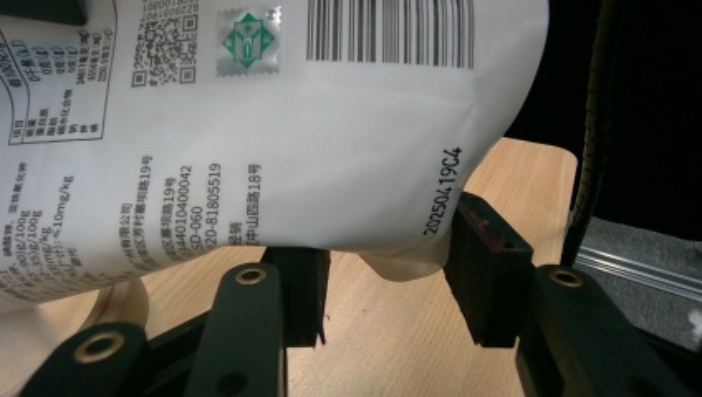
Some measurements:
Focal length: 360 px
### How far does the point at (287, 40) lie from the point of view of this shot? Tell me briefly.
6.9 cm or so.

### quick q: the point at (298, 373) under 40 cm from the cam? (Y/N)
Y

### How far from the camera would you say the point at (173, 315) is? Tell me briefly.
Around 22.1 cm.

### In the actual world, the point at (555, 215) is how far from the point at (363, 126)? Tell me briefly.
Around 26.1 cm.

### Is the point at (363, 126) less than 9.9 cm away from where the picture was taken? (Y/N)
Y

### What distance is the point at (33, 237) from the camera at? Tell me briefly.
6.4 cm from the camera.

